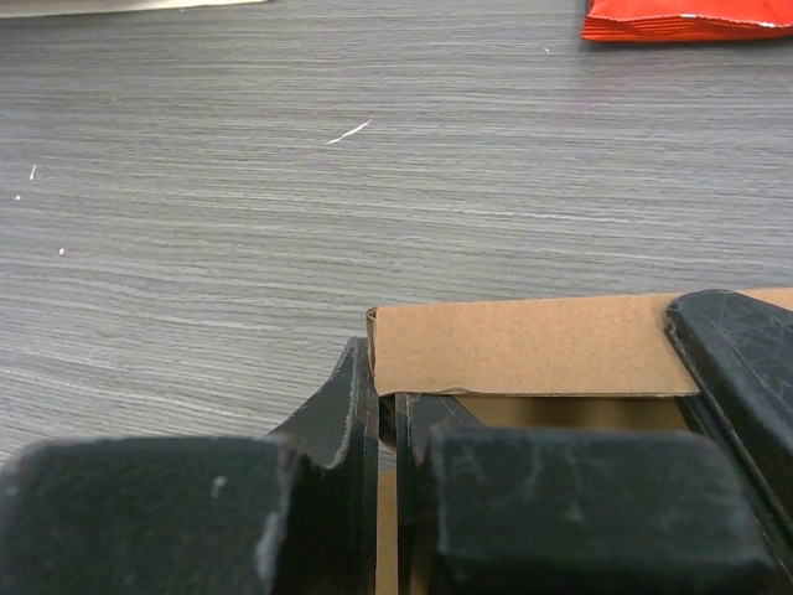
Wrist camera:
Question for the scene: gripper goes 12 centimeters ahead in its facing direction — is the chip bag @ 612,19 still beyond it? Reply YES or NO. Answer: YES
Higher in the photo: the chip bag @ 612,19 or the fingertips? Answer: the chip bag @ 612,19
